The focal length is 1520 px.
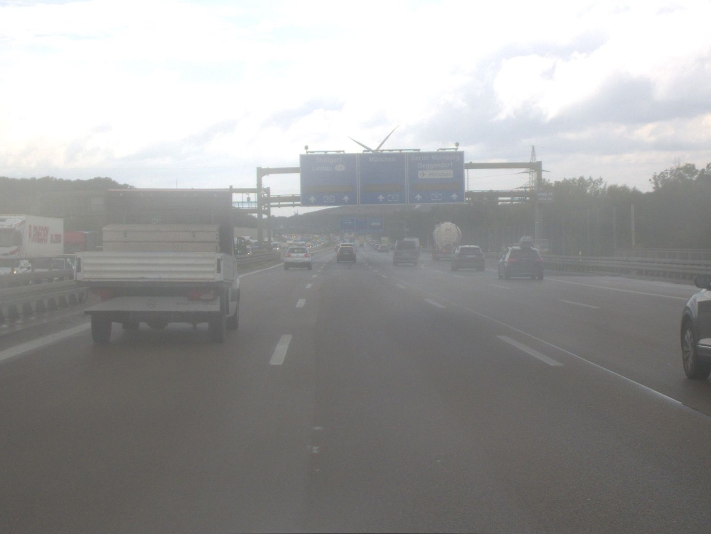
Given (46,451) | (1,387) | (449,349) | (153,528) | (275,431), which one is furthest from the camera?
(449,349)

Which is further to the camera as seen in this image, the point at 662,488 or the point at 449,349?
the point at 449,349

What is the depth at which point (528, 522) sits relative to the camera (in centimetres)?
832

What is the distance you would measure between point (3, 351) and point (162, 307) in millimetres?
2134

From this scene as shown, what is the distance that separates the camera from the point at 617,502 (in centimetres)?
906

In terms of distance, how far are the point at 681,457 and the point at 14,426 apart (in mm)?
5331

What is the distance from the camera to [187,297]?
20.1 m

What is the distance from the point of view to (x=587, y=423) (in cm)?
1282

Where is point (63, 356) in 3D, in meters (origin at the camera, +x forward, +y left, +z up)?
(19.51, 3.74, -1.14)

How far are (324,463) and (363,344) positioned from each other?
1173 centimetres

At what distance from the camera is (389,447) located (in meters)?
11.3

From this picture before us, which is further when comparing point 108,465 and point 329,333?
point 329,333

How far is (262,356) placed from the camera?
778 inches

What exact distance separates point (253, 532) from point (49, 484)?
6.91ft

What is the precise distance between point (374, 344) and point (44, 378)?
6.79 metres

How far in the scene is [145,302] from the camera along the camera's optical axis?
2018cm

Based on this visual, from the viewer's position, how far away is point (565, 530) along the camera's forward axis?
318 inches

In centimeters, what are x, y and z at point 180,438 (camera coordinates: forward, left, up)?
(1159, 133, -129)

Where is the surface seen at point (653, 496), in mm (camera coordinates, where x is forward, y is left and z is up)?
(9187, -1800, -1376)

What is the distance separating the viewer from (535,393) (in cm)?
1544

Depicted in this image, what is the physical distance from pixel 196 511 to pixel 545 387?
7.93m

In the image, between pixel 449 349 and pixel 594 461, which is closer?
pixel 594 461

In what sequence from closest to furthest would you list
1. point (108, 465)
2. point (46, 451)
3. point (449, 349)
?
point (108, 465) → point (46, 451) → point (449, 349)
